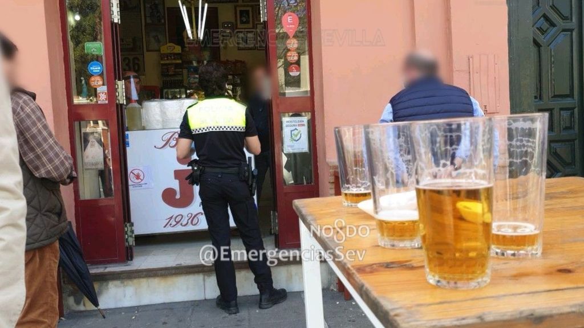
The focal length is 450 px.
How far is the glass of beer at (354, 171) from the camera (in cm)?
153.8
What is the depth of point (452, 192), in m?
0.781
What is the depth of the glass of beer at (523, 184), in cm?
94.0
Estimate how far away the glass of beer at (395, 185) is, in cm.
106.5
